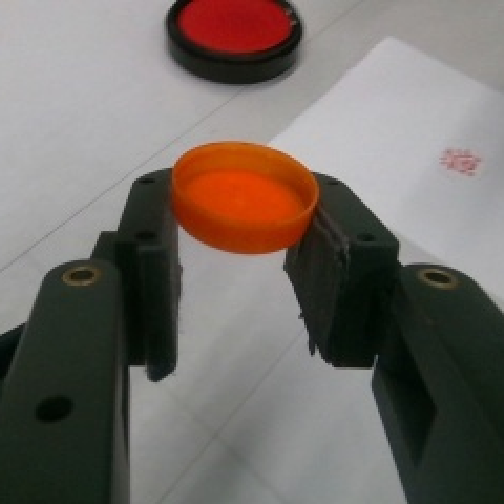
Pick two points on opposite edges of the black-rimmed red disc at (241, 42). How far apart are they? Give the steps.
Real span ≈ 6.1 cm
Edge pixels: (171, 42), (299, 42)
Span in the image = 299 - 171 = 128 px
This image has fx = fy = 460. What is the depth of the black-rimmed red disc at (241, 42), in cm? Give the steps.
Distance from the camera = focal length × real span / span in the image = 460 × 6.1 / 128 = 21.9 cm
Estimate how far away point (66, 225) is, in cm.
16.9
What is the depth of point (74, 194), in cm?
17.8
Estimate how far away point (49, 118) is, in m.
0.200
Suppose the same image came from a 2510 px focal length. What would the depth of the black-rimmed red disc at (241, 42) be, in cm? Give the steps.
Distance from the camera = focal length × real span / span in the image = 2510 × 6.1 / 128 = 119.6 cm
